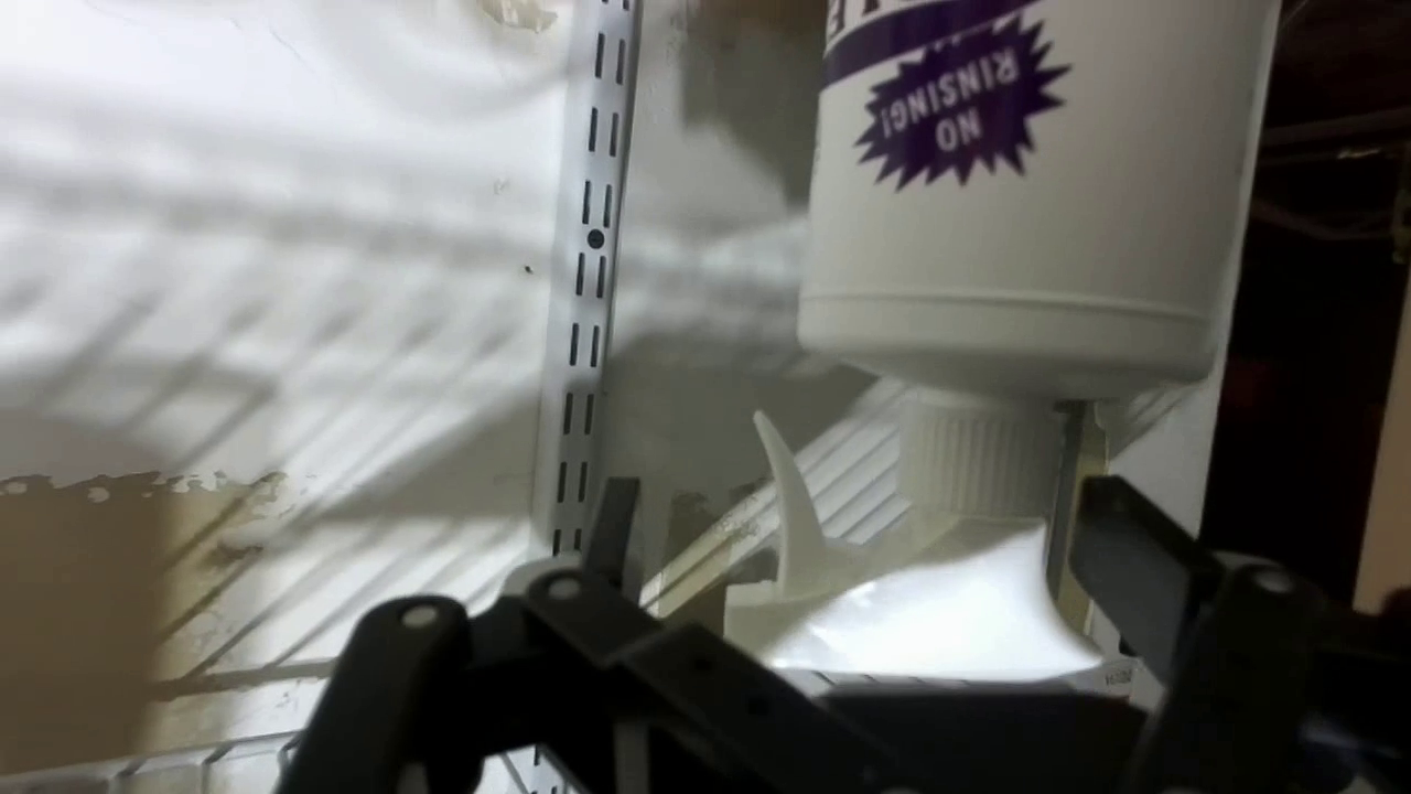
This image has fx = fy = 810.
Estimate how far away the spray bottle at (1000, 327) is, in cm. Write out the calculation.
Physical span ~ 7.2 cm
Endpoints: (801, 294), (1211, 363)
Span in pixels = sqrt((1211 - 801)**2 + (363 - 294)**2) = 416 px
Depth = focal length * physical span / span in pixels = 810 * 7.2 / 416 = 14.0 cm
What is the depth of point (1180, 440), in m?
0.662
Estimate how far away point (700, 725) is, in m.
0.083
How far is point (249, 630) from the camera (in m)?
0.323
